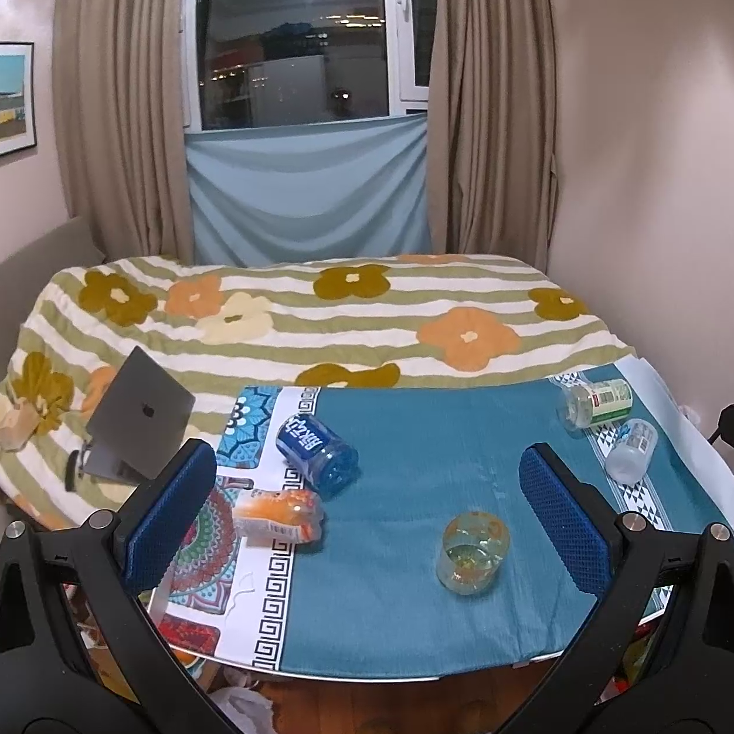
Question: Judging sizes from this photo as if everything were the same distance away, would you overestimate or underestimate the size of the orange bottle at (x=279, y=515) relative to the laptop?
Answer: overestimate

Question: Were the two exactly the same model, which would appear bigger in this gripper's view, the green-labelled bottle at (x=599, y=403) or the laptop?
Answer: the green-labelled bottle

Question: Which side of centre, left or right, is the only one the green-labelled bottle at (x=599, y=403) is present in?
Answer: right

Question: If the arm slides the laptop to the right in the image, does that move it toward or away from the orange bottle at (x=279, y=515)?
Answer: toward

Question: Suppose the image is a map with north at the bottom. Is the orange bottle at (x=279, y=515) north of the green-labelled bottle at (x=599, y=403)?
Answer: yes

Question: If you sort the green-labelled bottle at (x=599, y=403) and the laptop by x ascending, which is at index 0, the green-labelled bottle at (x=599, y=403) or the laptop?
Answer: the laptop

